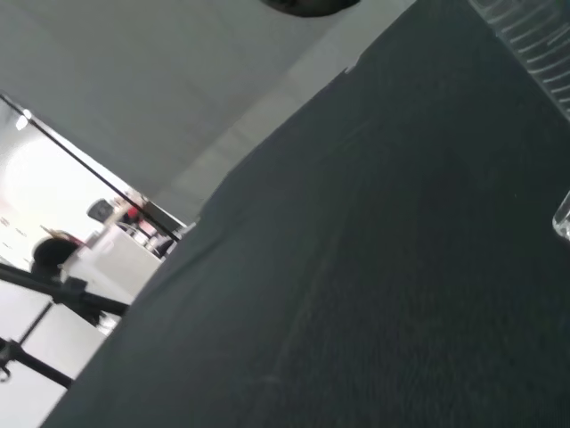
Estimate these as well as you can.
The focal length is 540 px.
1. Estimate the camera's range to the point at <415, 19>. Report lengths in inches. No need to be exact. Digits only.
25
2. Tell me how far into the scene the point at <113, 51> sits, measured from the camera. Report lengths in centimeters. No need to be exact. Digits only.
193
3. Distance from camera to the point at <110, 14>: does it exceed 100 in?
No.
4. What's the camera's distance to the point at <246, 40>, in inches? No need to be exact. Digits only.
70
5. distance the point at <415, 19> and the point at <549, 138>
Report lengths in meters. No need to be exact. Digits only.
0.45
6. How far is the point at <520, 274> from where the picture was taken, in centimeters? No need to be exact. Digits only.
18
